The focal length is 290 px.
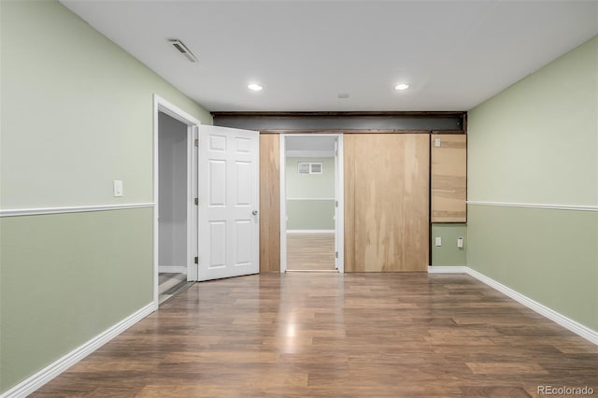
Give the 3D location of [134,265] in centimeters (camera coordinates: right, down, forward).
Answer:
(-141, 57, 248)

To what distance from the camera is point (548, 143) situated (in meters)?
2.63

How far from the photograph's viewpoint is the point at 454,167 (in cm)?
412

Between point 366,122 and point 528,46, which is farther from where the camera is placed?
point 366,122

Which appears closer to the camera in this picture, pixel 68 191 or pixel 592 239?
pixel 68 191

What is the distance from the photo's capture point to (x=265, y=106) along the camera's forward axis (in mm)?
3834

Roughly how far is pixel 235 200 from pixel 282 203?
0.67 meters

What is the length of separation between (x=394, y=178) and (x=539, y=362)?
8.69 feet

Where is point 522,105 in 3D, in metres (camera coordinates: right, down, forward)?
(2.30, -0.96, 2.98)

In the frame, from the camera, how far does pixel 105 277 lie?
7.07 feet

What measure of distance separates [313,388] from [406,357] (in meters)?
0.72

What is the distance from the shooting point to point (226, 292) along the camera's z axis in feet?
10.8

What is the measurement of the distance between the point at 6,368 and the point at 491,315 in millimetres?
3464

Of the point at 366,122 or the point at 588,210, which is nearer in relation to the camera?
the point at 588,210

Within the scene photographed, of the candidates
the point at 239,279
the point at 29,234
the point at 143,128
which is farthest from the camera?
the point at 239,279

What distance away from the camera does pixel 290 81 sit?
119 inches

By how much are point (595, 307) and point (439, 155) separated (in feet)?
7.94

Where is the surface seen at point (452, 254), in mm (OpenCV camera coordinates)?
(2198, 795, 4145)

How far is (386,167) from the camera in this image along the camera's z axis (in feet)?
13.6

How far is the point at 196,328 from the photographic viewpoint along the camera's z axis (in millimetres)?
2412

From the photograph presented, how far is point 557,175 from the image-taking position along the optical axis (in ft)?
8.31

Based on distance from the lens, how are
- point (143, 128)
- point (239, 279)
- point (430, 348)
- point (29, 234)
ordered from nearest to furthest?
point (29, 234) < point (430, 348) < point (143, 128) < point (239, 279)

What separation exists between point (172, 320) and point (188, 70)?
2301mm
